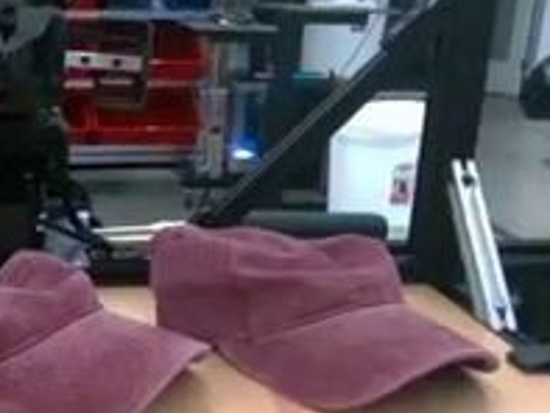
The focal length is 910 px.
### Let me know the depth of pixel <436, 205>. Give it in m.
Somewhere near 0.840 meters.

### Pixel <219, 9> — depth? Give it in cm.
Approximately 445.6 centimeters.

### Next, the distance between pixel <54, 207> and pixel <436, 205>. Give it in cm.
Somewhere around 33.2 centimeters.

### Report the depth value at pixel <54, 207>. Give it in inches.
Its depth is about 30.7 inches.

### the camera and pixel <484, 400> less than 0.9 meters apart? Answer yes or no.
Yes

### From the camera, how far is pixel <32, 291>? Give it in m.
About 0.551 meters.

